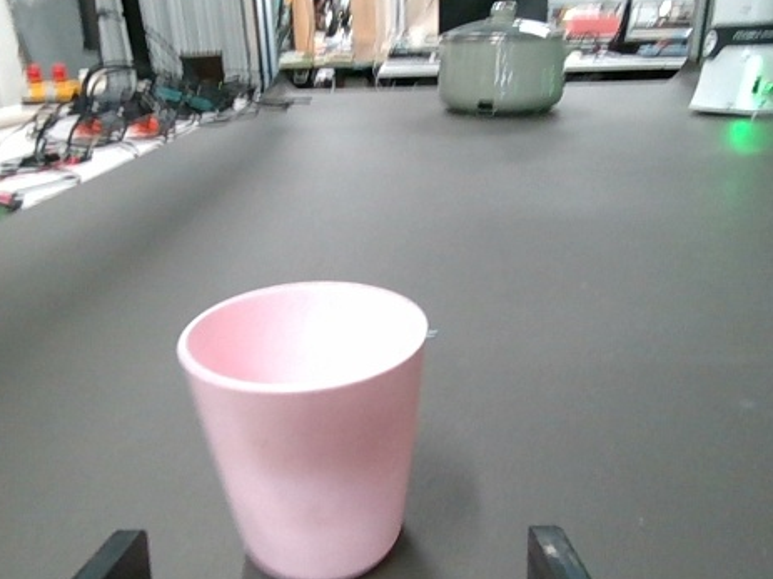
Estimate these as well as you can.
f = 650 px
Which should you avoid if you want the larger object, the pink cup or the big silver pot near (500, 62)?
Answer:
the pink cup
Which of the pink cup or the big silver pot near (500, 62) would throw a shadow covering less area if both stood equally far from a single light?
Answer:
the pink cup
